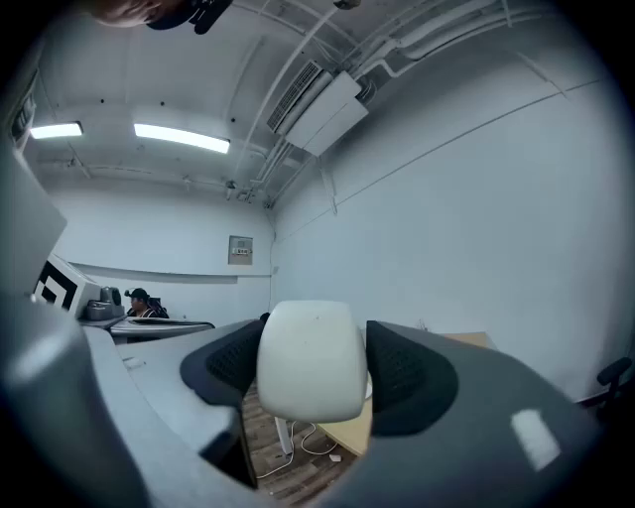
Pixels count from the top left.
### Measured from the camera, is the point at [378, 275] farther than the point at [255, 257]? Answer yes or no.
No.

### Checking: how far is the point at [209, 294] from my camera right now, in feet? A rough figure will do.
The camera is 7 feet from the point at [209, 294].

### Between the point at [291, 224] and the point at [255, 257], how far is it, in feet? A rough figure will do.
Around 3 feet.

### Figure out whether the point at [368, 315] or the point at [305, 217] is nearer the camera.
The point at [368, 315], I think.

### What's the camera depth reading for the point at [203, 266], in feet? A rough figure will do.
About 7 feet.

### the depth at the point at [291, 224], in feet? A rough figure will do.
That's 8 feet.

